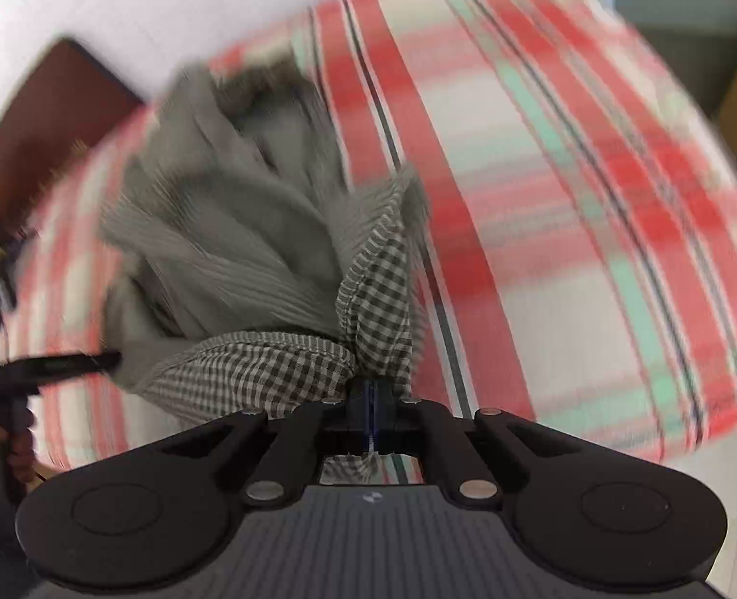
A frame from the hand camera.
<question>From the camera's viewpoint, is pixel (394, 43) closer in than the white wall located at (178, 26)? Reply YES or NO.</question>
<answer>YES</answer>
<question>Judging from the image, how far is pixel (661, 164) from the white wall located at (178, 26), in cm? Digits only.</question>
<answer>62.0</answer>
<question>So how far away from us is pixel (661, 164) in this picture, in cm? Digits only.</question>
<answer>20.2</answer>
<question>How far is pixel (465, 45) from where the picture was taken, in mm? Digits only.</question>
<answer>283</answer>
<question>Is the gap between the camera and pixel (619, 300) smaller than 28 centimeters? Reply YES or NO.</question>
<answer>YES</answer>
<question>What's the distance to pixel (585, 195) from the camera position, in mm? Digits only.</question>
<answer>221</answer>
